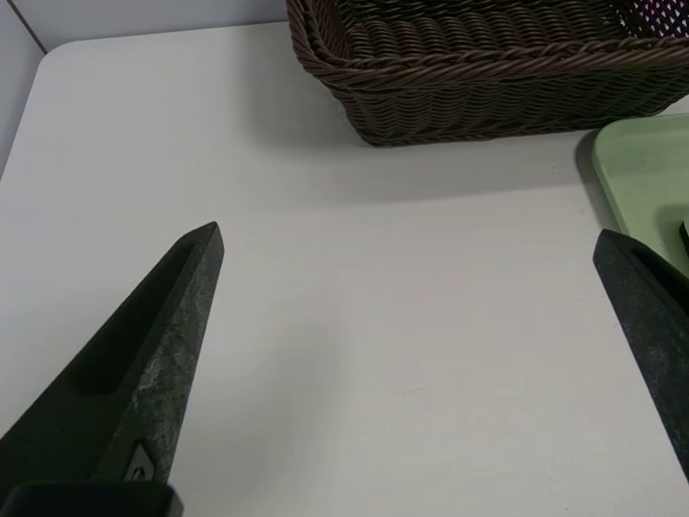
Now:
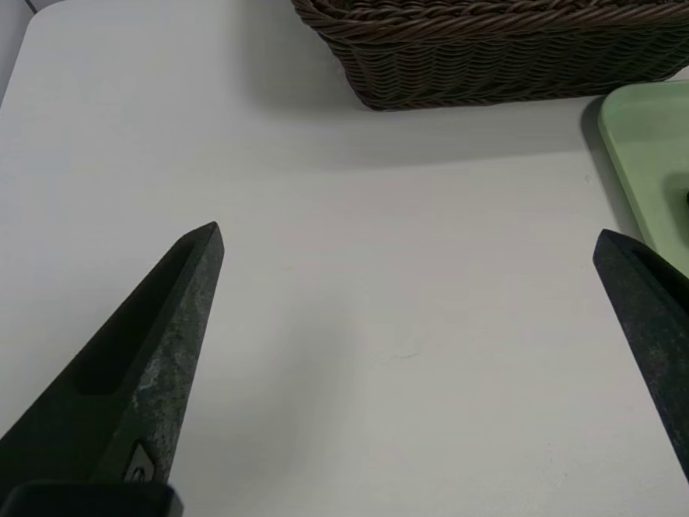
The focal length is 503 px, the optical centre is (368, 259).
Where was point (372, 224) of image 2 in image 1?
[374, 260]
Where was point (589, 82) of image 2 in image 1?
[583, 117]
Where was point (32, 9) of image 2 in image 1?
[42, 50]
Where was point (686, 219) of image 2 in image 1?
[679, 251]
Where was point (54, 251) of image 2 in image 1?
[64, 289]
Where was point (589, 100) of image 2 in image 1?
[582, 134]
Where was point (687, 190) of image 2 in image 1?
[679, 223]
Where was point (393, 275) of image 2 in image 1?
[394, 310]
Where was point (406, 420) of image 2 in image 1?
[409, 455]
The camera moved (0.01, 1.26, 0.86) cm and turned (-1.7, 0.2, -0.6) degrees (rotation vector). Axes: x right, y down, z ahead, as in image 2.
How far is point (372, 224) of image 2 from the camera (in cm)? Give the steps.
Same point in image 1: (374, 260)
Lens distortion: small
Corrected for the turn = (374, 260) rotated by (1.7, -0.2, 0.6) degrees = (372, 245)
Disparity in y = 245 - 224 = 21 px
Pixels from centre = 245 - 259 = -14 px
Depth = (focal length * move down - pixels from centre * move ahead) / disparity = (503 * 1.26 - (-14) * 0.86) / 21 = (633.78 - (-12.04)) / 21 = 645.82 / 21 = 30.8 cm
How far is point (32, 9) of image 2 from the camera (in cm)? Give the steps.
Same point in image 1: (42, 50)
Lens distortion: small
Corrected for the turn = (42, 50) rotated by (1.7, -0.2, 0.6) degrees = (38, 28)
Disparity in y = 28 - 9 = 19 px
Pixels from centre = 28 - 259 = -231 px
Depth = (focal length * move down - pixels from centre * move ahead) / disparity = (503 * 1.26 - (-231) * 0.86) / 19 = (633.78 - (-198.66)) / 19 = 832.44 / 19 = 43.8 cm
